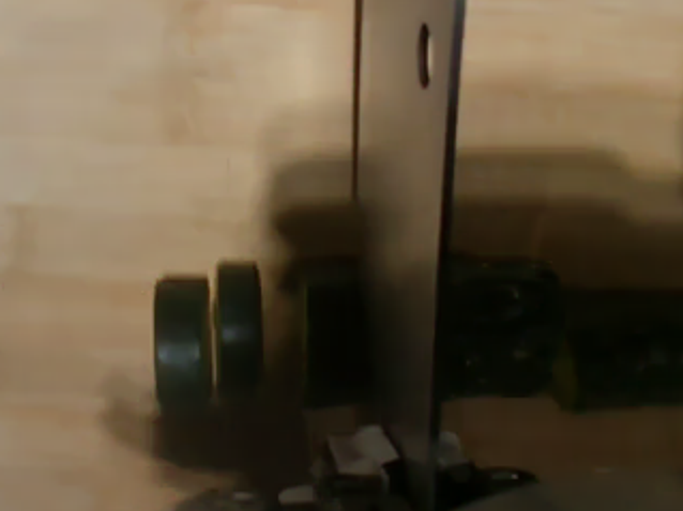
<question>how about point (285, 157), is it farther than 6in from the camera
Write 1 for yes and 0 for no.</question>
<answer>1</answer>
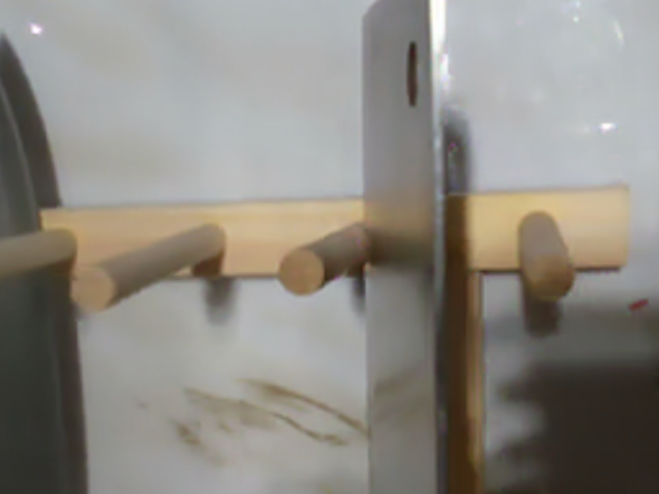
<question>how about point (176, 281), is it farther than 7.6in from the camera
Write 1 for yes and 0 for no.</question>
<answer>1</answer>
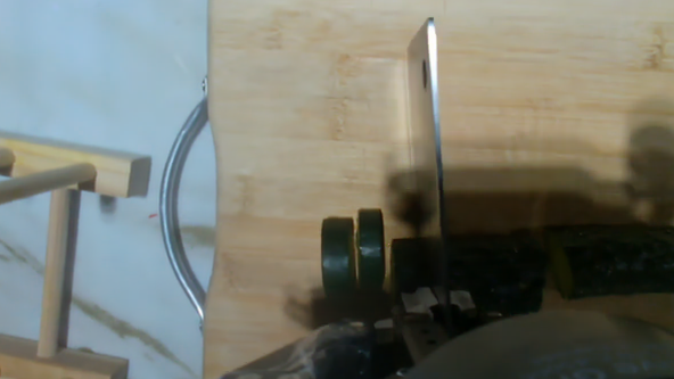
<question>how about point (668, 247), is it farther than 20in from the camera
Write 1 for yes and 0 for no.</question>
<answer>0</answer>
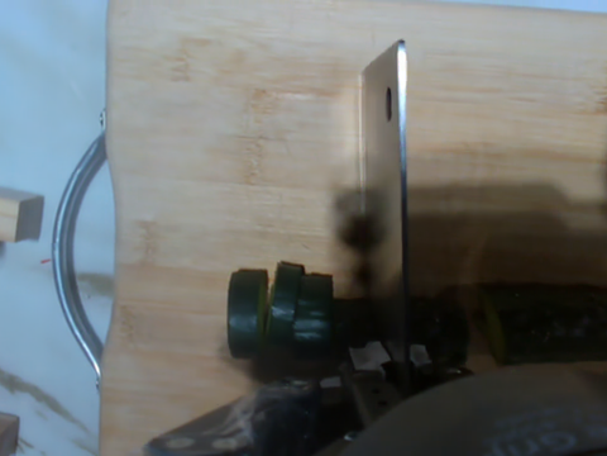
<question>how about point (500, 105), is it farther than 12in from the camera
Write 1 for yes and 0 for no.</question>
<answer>0</answer>
